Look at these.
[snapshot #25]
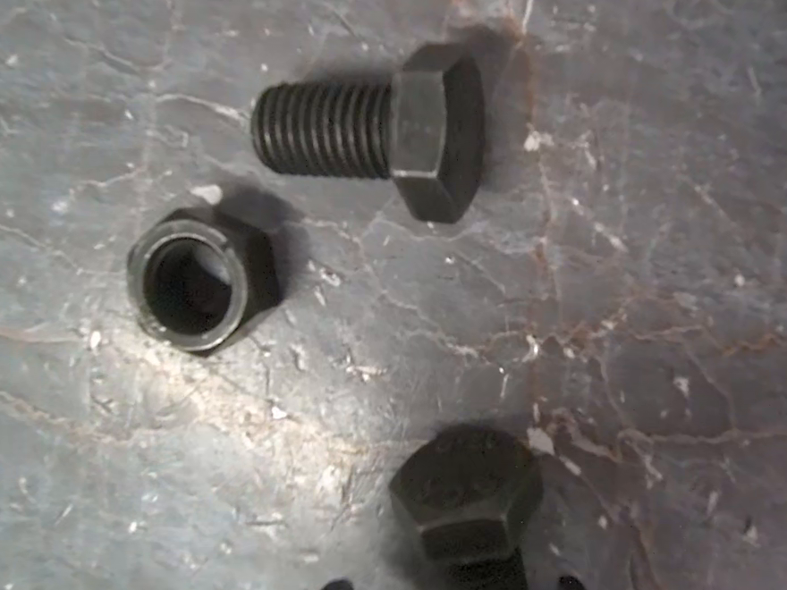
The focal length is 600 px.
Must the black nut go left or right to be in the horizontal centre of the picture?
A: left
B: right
B
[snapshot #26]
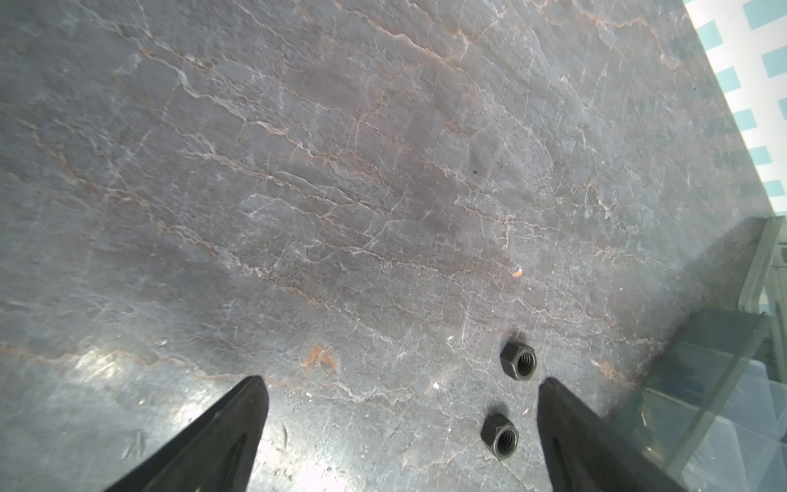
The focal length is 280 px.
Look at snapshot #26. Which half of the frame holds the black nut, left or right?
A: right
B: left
A
